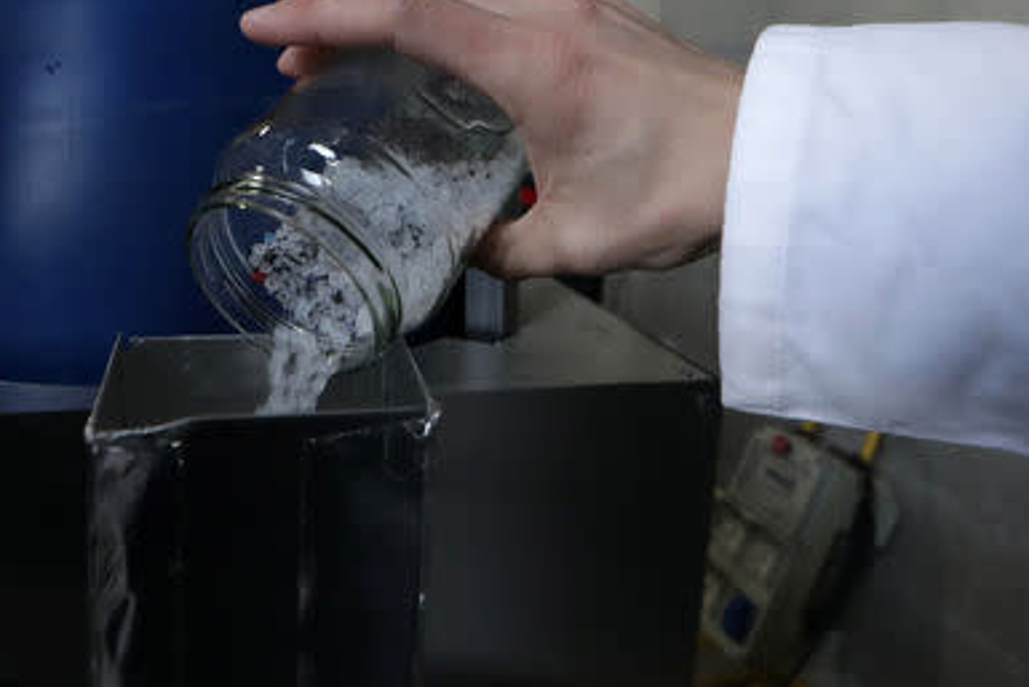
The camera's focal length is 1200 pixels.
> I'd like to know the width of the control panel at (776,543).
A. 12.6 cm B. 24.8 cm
A
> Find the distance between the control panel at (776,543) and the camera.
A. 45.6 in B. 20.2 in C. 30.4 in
A
